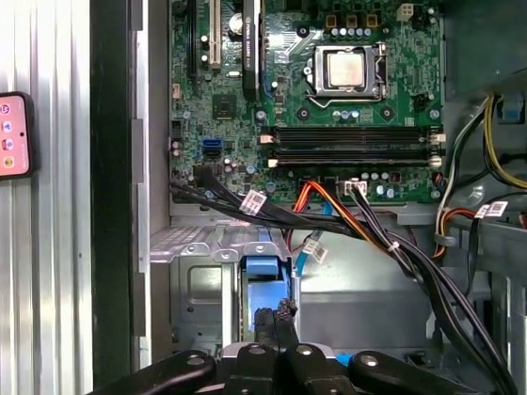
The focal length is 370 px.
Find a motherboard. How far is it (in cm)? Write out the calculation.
Pixel: (306, 54)
Opposite edges: (171, 75), (440, 75)
Size in the image = 440 - 171 = 269 px
Actual size ≈ 24.3 cm
Distance = focal length · actual size / size in the image = 370 · 24.3 / 269 = 33.4 cm
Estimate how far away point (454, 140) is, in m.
0.342
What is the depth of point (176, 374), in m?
0.098
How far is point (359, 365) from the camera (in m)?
0.107
